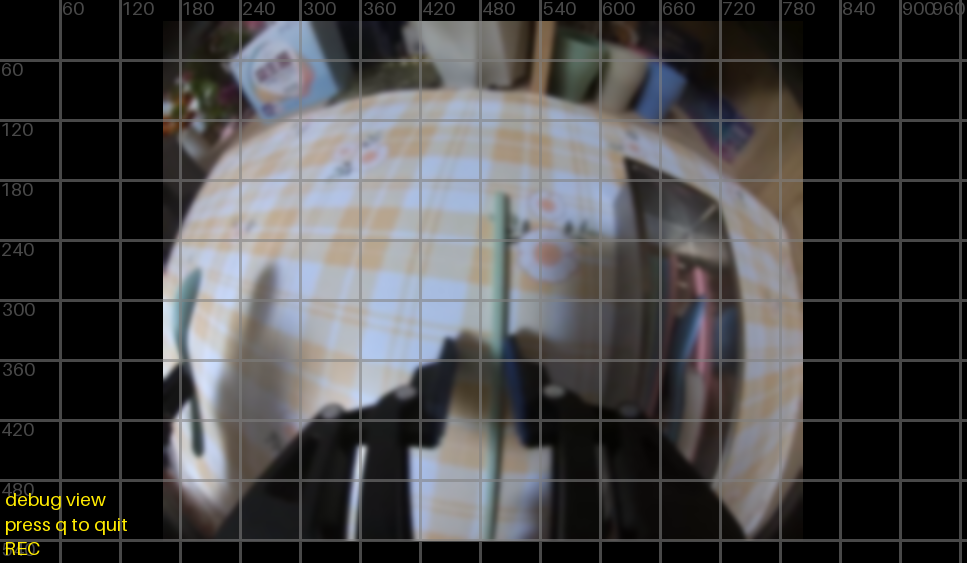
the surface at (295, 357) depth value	127 mm
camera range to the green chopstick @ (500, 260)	145 mm
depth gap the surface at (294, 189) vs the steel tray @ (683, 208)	44 mm
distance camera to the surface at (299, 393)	119 mm
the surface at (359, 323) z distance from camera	134 mm
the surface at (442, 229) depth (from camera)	154 mm
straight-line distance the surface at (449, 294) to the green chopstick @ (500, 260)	36 mm
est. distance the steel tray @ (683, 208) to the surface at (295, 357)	300 mm
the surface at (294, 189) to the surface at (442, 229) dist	170 mm
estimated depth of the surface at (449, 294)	139 mm
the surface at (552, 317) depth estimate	133 mm
